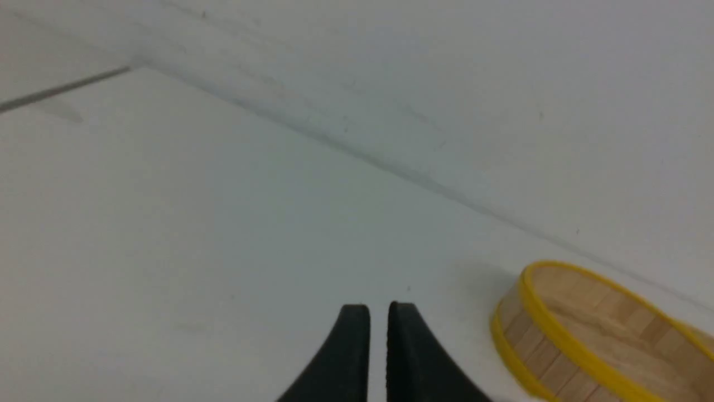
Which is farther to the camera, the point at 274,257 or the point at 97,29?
the point at 97,29

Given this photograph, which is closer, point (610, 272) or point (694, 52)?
point (694, 52)

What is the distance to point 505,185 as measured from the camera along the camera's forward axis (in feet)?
2.672

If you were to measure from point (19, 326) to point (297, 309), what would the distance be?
185mm

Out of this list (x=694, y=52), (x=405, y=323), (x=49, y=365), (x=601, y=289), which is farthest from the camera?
(x=694, y=52)

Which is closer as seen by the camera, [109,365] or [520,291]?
[109,365]

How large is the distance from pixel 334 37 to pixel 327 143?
158 millimetres

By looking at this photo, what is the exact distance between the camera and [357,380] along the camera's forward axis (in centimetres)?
8.6

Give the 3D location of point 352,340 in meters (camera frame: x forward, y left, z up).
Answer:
(0.095, 0.001, -0.025)

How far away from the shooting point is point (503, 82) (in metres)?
0.750

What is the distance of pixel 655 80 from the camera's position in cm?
72.4

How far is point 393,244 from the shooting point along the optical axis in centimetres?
57.5

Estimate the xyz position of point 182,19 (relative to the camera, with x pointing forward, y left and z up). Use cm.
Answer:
(76.2, 26.7, 28.3)

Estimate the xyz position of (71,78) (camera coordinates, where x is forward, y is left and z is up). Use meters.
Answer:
(0.608, 0.346, 0.155)

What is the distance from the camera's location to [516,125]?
0.774 metres

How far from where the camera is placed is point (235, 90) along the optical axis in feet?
2.626

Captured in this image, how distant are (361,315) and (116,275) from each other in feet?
0.979

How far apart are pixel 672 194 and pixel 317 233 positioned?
59.6 centimetres

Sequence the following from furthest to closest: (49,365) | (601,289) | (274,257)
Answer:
(601,289)
(274,257)
(49,365)

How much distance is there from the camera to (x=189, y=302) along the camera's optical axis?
0.358m

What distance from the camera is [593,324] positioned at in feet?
1.804

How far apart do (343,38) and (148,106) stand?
0.972 feet

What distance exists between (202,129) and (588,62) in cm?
54.4
